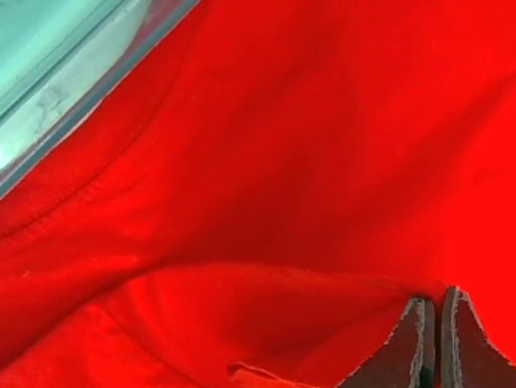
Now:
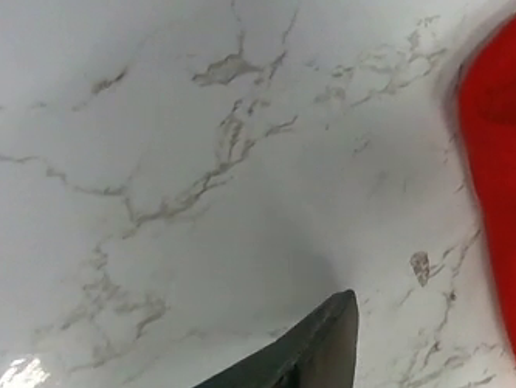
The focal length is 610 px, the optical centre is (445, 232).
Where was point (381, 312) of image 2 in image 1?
out of view
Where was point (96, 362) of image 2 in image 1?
out of view
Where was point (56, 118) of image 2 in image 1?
out of view
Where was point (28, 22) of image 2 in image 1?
out of view
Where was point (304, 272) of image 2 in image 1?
out of view
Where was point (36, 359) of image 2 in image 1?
out of view
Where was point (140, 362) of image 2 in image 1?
out of view
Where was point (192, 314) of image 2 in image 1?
out of view
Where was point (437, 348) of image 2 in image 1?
out of view
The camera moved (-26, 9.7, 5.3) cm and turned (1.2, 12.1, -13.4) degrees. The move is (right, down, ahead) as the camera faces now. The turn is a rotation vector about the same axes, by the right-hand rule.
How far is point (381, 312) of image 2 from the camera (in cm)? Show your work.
Match in image 1: out of view, so can't triangulate
Depth ~ 16.3 cm
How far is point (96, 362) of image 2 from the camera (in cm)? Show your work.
Match in image 1: out of view, so can't triangulate
Depth ~ 12.3 cm
